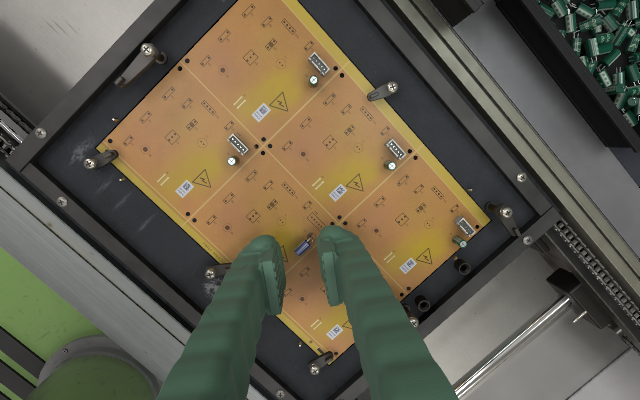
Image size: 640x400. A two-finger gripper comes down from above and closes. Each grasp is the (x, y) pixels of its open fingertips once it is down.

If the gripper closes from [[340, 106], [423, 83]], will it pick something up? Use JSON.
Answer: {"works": false, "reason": "blocked"}

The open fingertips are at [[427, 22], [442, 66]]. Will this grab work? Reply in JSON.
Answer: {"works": false, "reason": "misses"}

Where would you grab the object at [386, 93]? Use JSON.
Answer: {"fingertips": [[373, 71], [389, 113]]}

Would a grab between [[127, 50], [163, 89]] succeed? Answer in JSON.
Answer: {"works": true}

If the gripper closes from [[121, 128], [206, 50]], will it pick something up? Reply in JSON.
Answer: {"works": false, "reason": "slips"}

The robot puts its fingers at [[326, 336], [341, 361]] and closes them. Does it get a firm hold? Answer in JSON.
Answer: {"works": false, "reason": "slips"}

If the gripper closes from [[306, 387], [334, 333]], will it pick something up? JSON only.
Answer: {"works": true}

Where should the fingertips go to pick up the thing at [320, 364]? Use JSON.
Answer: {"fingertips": [[310, 388], [328, 331]]}

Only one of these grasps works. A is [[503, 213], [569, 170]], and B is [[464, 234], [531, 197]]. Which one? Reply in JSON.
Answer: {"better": "B", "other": "finger_hits_object"}

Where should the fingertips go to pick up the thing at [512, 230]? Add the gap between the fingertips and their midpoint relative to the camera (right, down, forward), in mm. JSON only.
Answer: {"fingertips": [[480, 228], [515, 203]], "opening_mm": 31, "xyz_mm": [131, 12, 258]}

